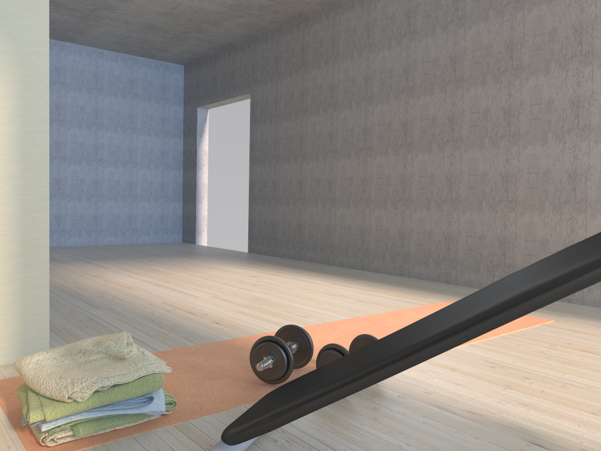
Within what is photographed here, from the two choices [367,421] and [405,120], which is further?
[405,120]

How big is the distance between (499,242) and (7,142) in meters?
3.39

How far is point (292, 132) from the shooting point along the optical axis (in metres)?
6.03

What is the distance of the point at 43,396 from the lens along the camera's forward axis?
4.66 feet

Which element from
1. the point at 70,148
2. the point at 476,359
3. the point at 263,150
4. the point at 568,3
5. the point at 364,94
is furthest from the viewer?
the point at 70,148

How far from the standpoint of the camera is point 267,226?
21.1ft

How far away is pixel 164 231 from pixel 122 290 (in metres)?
4.37

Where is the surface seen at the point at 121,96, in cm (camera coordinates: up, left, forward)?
(187, 260, 754)

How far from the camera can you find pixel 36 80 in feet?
6.82

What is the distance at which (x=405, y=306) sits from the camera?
3407 millimetres

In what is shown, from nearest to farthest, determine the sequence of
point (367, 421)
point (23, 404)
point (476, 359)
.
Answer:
point (23, 404), point (367, 421), point (476, 359)

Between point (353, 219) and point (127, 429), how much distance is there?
398cm

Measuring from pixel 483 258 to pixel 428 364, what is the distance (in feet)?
7.25

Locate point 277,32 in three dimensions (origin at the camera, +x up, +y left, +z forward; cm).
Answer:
(231, 28, 624)

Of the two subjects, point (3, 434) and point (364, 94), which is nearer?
point (3, 434)

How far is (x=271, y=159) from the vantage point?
20.9 ft

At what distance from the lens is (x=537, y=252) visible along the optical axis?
12.5ft

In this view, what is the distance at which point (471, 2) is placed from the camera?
166 inches

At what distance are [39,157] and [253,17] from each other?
443 cm

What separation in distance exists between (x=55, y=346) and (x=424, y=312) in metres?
2.06

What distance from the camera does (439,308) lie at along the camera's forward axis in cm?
334

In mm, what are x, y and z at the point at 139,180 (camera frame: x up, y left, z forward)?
(670, 2404, 7765)
